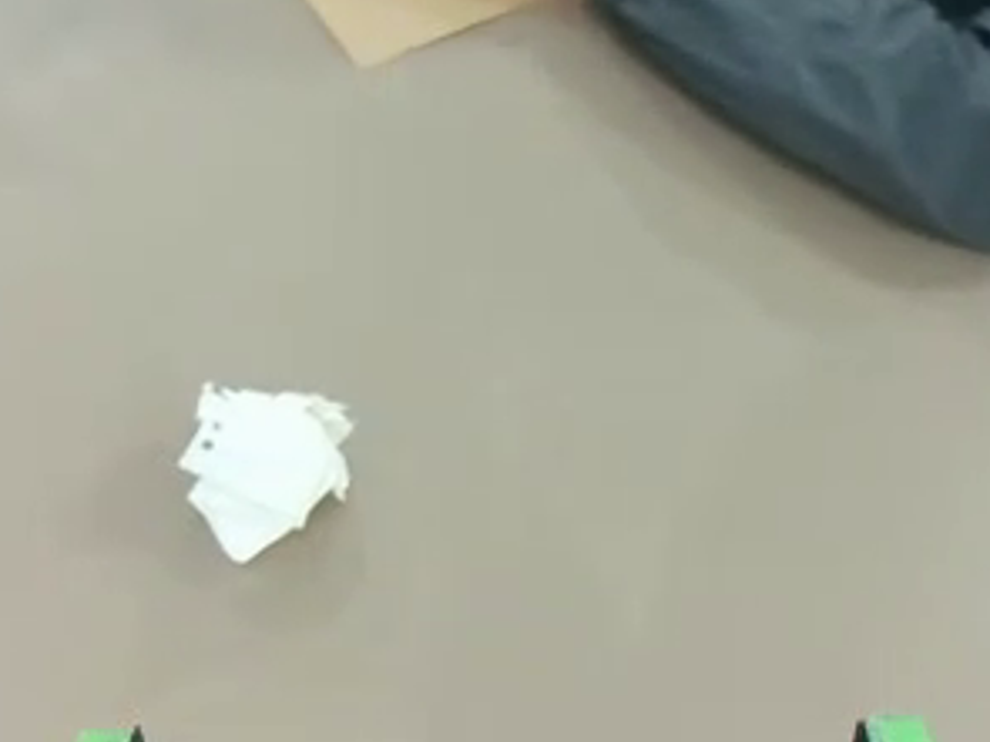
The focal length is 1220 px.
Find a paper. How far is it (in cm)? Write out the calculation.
Position in the image: (263, 461)
Endpoints: (257, 556), (269, 392)
Size in the image = √((269 - 257)² + (556 - 392)²) = 164 px
Actual size ≈ 6.4 cm
Distance = focal length × actual size / size in the image = 1220 × 6.4 / 164 = 47.6 cm
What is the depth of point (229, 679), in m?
0.447
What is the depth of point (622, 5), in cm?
56.2
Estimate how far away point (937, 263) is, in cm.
57.6
